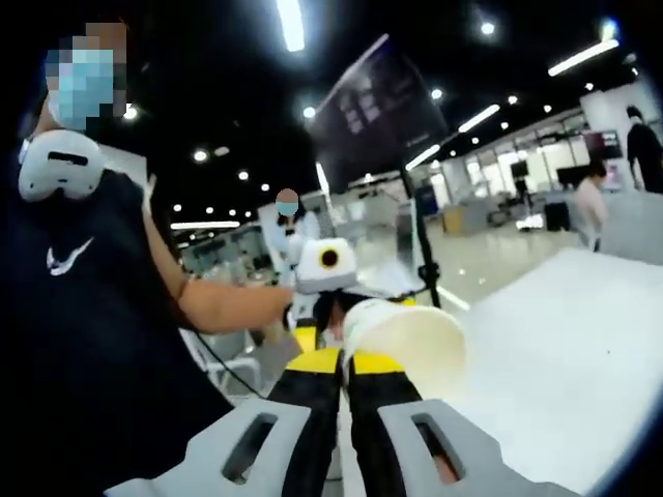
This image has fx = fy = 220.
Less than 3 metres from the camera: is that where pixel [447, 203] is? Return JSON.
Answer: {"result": false}
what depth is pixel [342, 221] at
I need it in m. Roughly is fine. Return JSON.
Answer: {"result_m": 6.8}
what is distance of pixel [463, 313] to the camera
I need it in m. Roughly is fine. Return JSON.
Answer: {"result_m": 0.6}
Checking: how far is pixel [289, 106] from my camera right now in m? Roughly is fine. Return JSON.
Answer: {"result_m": 2.4}
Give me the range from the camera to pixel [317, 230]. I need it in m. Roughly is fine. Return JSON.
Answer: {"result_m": 1.7}
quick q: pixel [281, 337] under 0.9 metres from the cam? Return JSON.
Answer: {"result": false}
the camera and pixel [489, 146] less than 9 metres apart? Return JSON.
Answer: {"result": true}
